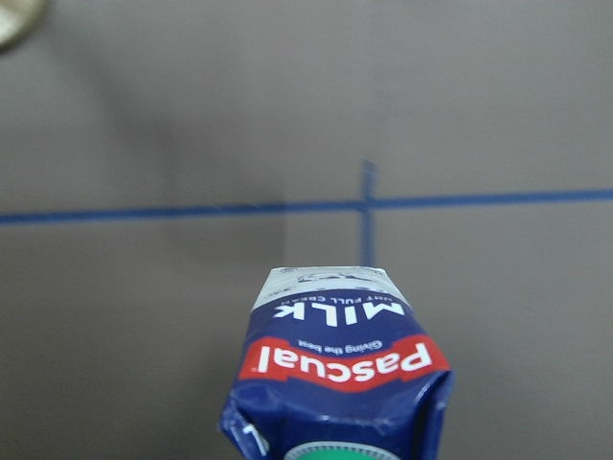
The distance separating the surface at (539,40) and the surface at (389,123) is roughly 14.4 centimetres.
From the viewpoint of this photo, the surface at (89,151) is 38.4 centimetres away.
Measured from the camera, the surface at (389,123) is 38.1 centimetres away.
distance from the surface at (230,222) to the surface at (226,238) is roughly 1.4 centimetres
The camera sees the surface at (168,287) at a depth of 39.3 centimetres.
Straight-line distance, the surface at (442,69) to the surface at (168,287): 30.2 centimetres.
